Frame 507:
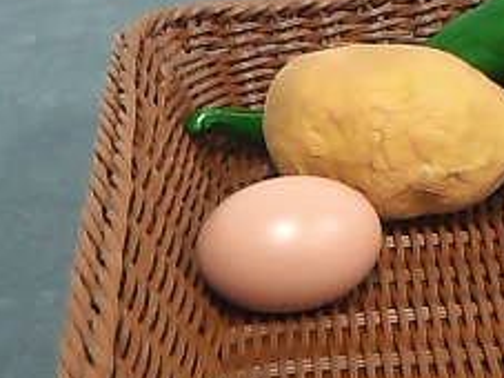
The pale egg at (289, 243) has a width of two inches.
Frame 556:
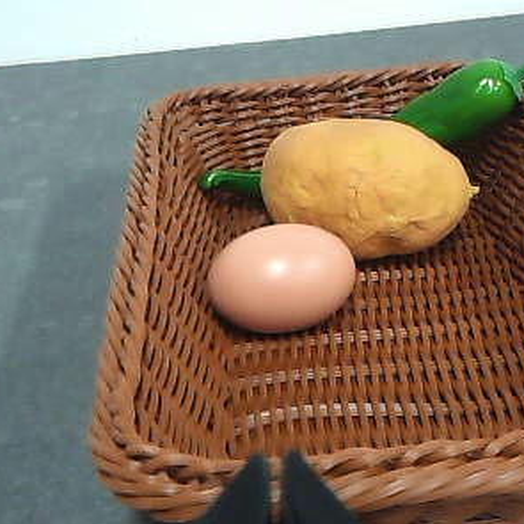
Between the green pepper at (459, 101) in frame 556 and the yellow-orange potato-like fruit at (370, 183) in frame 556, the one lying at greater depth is the green pepper.
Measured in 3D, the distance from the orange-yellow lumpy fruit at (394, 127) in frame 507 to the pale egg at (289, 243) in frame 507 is two inches.
